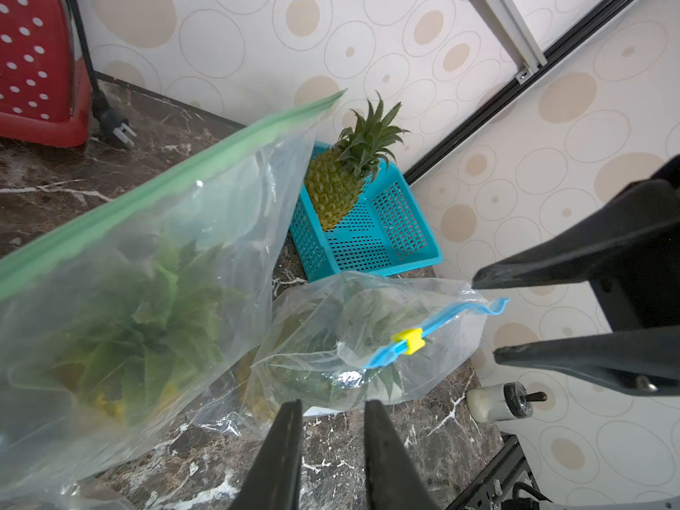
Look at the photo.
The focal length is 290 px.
From the camera's viewpoint, the closer of pixel (122,156) and pixel (189,414) is pixel (189,414).
Pixel (212,21) is at a depth of 44.7cm.
Looking through the camera, pixel (509,491) is about 56.4cm away.
The camera is separated from pixel (525,181) by 72.7cm.
From the viewpoint of this photo, pixel (596,121) is 63.4cm away.
Measured point to point, pixel (596,121) and pixel (525,181) are 16.4cm apart.
The z-distance from the camera to pixel (428,32) is 56.7cm.
Pixel (212,21) and pixel (509,491) sit about 95.0cm from each other.
